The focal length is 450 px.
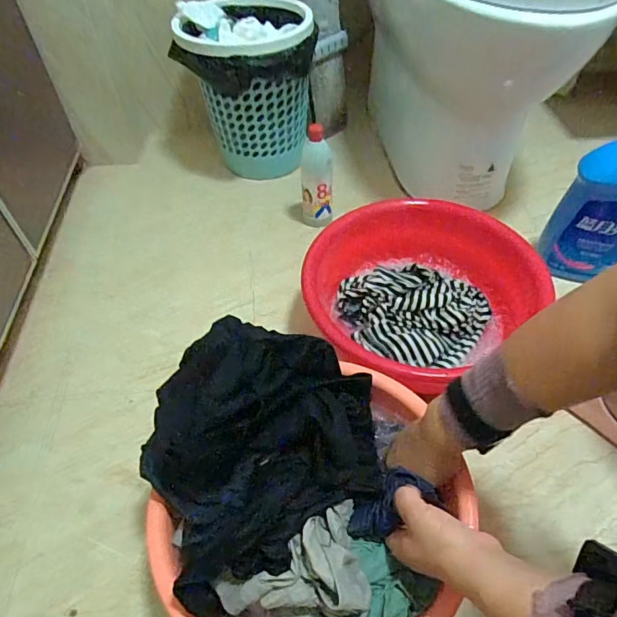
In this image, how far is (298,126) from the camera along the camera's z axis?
0.980 m

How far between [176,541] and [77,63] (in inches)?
37.24

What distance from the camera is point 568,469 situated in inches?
23.80

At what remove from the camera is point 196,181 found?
1.053 meters

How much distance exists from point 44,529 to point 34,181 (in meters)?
0.700

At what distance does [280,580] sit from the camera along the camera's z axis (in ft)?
1.285

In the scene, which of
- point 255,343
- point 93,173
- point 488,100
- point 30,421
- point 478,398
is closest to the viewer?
point 478,398

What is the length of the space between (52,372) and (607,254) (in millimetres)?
943

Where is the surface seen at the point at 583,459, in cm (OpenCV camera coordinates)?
(38.9, 21.4, 61.1)

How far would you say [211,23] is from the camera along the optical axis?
0.929 metres

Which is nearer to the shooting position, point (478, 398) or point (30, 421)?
point (478, 398)

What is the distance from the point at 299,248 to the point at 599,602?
74.4 centimetres

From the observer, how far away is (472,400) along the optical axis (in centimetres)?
40.2

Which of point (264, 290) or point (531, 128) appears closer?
point (264, 290)

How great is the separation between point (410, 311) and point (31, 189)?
0.796 m

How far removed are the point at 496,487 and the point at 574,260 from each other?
1.460ft

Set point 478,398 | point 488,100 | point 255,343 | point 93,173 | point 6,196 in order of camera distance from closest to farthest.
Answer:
point 478,398 < point 255,343 < point 488,100 < point 6,196 < point 93,173

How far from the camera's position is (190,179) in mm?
1053

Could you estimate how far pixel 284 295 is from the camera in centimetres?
82.8

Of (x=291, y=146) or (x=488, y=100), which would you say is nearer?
(x=488, y=100)

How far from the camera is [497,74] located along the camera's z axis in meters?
0.764

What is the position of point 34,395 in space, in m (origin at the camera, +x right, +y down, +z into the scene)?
(-0.420, 0.136, 0.710)

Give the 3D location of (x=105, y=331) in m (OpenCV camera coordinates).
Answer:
(-0.342, 0.041, 0.784)
